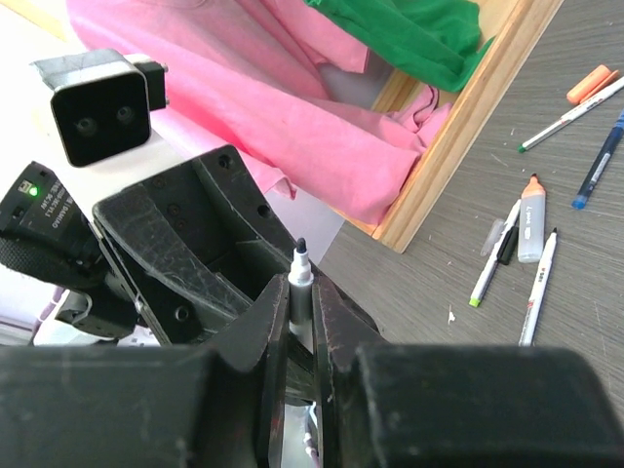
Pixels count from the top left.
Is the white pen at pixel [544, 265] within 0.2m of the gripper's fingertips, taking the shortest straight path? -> No
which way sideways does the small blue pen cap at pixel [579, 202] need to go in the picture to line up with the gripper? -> Left
